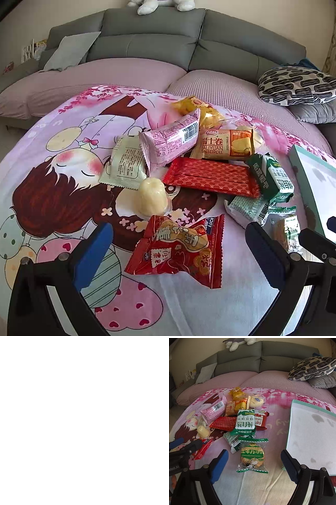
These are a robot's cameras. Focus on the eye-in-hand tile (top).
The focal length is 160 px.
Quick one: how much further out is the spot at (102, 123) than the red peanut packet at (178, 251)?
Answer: Subtracting the depth of the red peanut packet at (178, 251) from that of the spot at (102, 123) gives 14.4 centimeters.
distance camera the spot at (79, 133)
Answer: The distance between the lens and the spot at (79, 133) is 23.6 centimeters.
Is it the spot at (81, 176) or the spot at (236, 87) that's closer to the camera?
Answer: Of the two, the spot at (81, 176) and the spot at (236, 87), the one nearest the camera is the spot at (81, 176).
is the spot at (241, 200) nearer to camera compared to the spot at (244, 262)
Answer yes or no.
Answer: No
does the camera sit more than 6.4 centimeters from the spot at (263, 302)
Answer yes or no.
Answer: Yes
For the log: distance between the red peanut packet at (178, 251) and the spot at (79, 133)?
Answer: The red peanut packet at (178, 251) and the spot at (79, 133) are 23.7 centimeters apart.
